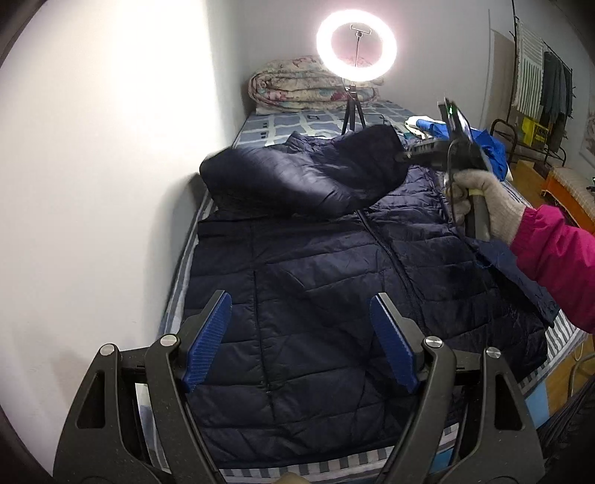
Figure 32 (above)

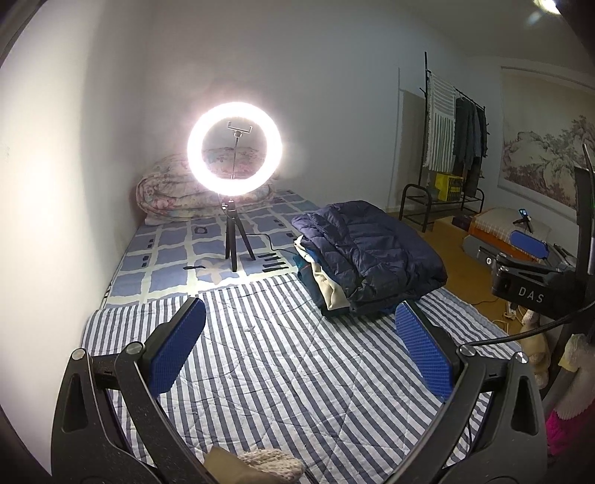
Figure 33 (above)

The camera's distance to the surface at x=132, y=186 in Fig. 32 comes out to 27 cm.
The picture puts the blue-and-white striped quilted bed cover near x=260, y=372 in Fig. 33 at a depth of 36 cm.
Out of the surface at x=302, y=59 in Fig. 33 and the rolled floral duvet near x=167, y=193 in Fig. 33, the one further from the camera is the surface at x=302, y=59 in Fig. 33.
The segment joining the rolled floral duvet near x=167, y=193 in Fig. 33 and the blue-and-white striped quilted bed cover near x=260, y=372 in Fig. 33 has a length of 93 cm.
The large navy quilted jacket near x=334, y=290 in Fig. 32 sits 28 cm from the camera.
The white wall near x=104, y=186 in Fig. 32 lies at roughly 21 cm from the camera.
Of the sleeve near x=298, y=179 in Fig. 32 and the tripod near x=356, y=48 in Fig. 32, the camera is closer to the sleeve.
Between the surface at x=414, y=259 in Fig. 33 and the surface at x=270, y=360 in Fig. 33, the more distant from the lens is the surface at x=414, y=259 in Fig. 33.
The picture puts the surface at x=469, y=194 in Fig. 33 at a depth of 223 cm.
